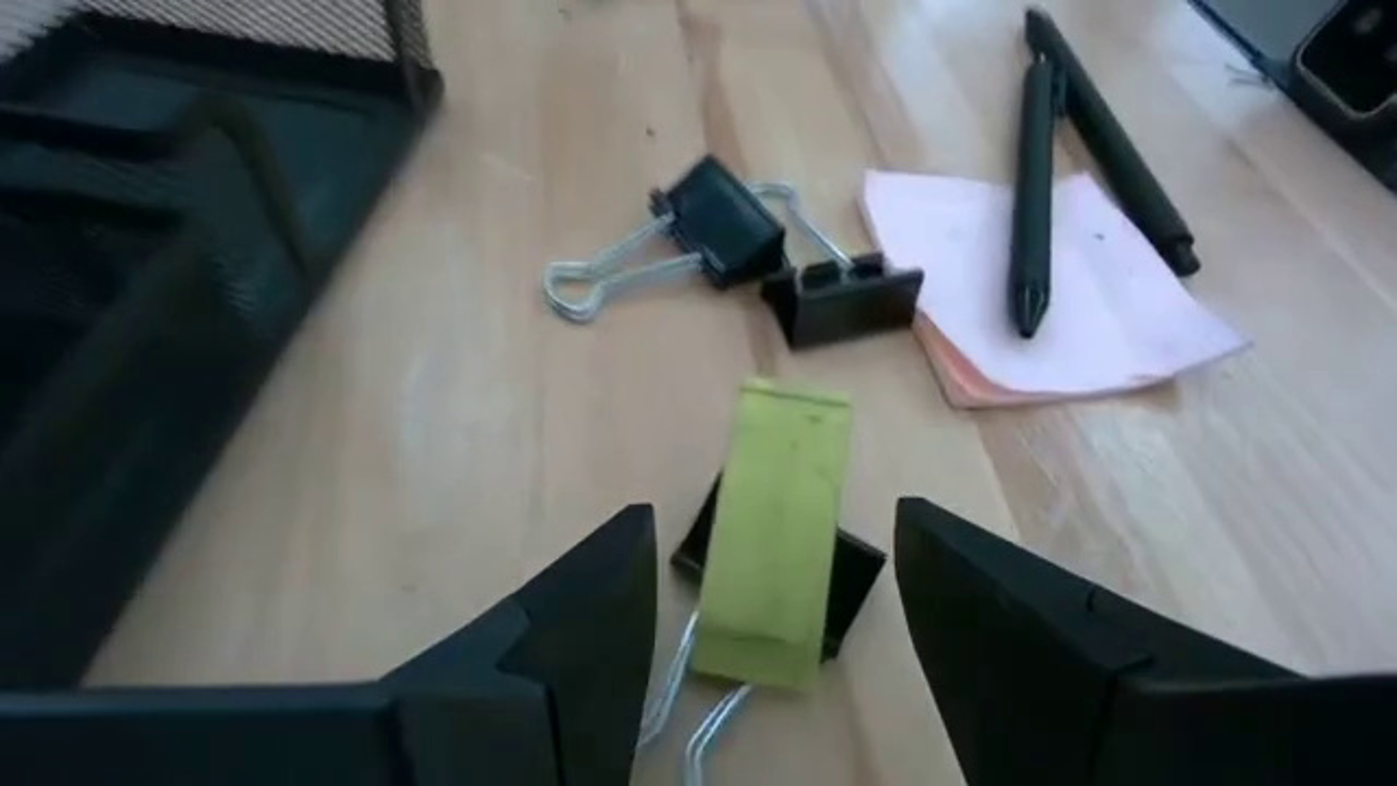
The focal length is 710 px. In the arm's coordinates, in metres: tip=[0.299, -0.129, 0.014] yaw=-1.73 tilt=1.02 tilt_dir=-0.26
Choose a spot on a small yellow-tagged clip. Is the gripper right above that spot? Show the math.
Small yellow-tagged clip: at (769, 536)
Going straight down, the gripper lands at: (768, 527)
Offset right in the picture ≈ 0.000 m
Offset up in the picture ≈ -0.001 m
Picture right, in the arm's axes = (cos(yaw), sin(yaw)) = (cos(-1.73), sin(-1.73)) = (-0.159, -0.987)
Picture up, in the arm's axes = (-sin(yaw), cos(yaw)) = (0.987, -0.159)
Move = offset right · picture right + offset up · picture up = 0.000 · (-0.159, -0.987) + (-0.001) · (0.987, -0.159) = (-0.001, 0.000) m
Goal = tip + move = (0.299, -0.129) + (-0.001, 0.000) = (0.298, -0.129) m
Distance to move = √((-0.001)² + 0.000²) = 0.001 m
Lined up (within 0.02 m)? 0.001 < 0.02, so yes
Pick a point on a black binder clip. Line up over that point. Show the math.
Black binder clip: at (710, 219)
Going straight down, the gripper lands at: (768, 527)
Offset right in the picture ≈ -0.007 m
Offset up in the picture ≈ 0.085 m
Picture right, in the arm's axes = (cos(yaw), sin(yaw)) = (cos(-1.73), sin(-1.73)) = (-0.159, -0.987)
Picture up, in the arm's axes = (-sin(yaw), cos(yaw)) = (0.987, -0.159)
Move = offset right · picture right + offset up · picture up = -0.007 · (-0.159, -0.987) + 0.085 · (0.987, -0.159) = (0.085, -0.007) m
Goal = tip + move = (0.299, -0.129) + (0.085, -0.007) = (0.384, -0.136) m
Distance to move = √(0.085² + (-0.007)²) = 0.085 m
Already lined up (within 0.02 m)? 0.085 ≥ 0.02, so no
